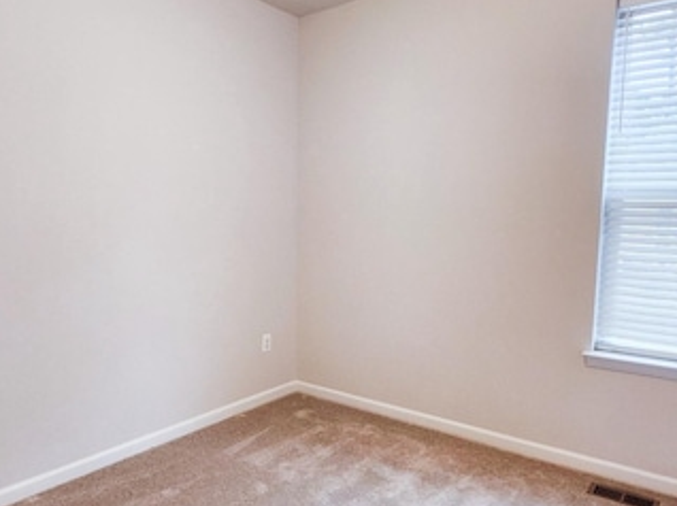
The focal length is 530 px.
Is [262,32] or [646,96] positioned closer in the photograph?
[646,96]

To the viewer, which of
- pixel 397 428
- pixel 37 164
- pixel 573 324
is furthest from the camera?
pixel 397 428

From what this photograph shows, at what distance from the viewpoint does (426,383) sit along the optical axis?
3.17 meters

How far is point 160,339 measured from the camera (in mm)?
2800

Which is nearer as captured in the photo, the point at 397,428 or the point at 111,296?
the point at 111,296

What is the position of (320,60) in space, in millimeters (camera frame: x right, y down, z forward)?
(-137, -1246, 3489)

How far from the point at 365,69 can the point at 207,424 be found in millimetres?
2354

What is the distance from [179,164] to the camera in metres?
2.85

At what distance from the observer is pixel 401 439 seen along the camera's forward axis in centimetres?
301

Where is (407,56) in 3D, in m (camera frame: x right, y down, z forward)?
(0.38, -1.13, 3.12)

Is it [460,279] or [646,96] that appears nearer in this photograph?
[646,96]

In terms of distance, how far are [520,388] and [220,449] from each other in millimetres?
1632

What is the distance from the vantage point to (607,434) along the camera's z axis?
2.60 meters

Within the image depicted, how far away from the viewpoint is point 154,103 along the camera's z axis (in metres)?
2.70

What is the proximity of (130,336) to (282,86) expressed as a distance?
1.88 meters

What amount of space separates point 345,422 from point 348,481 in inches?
28.8

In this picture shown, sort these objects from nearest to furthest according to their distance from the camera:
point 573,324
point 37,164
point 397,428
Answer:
1. point 37,164
2. point 573,324
3. point 397,428

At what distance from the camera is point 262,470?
2.55m

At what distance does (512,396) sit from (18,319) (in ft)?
8.05

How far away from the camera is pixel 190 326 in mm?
2968

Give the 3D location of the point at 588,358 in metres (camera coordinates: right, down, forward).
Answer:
(1.20, 0.52, 2.63)

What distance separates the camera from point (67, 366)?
237cm

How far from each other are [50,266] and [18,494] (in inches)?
39.7
